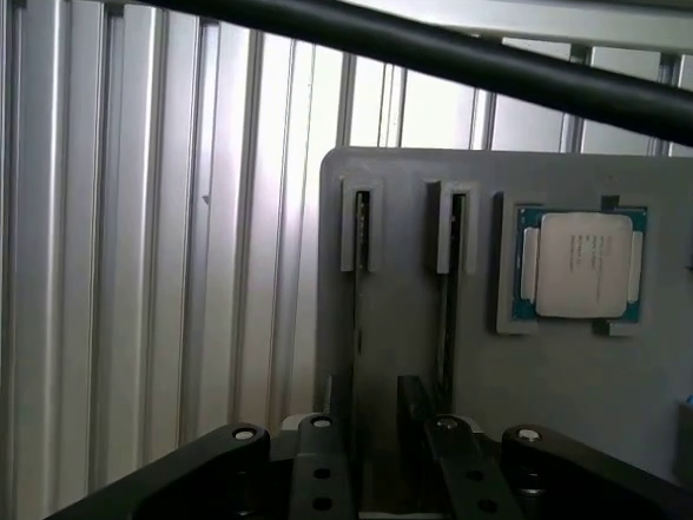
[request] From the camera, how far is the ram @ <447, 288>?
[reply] Approximately 18.6 cm.
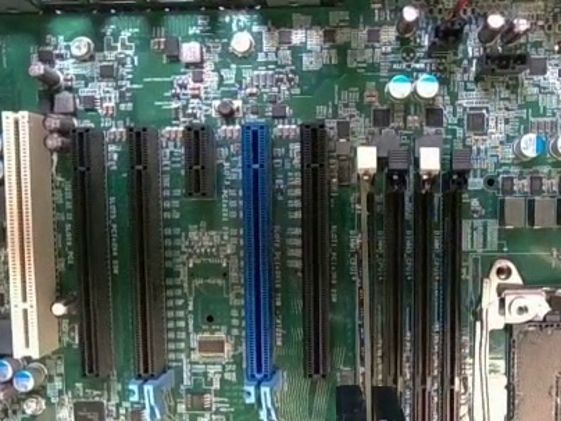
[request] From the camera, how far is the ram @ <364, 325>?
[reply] Approximately 19.3 cm.
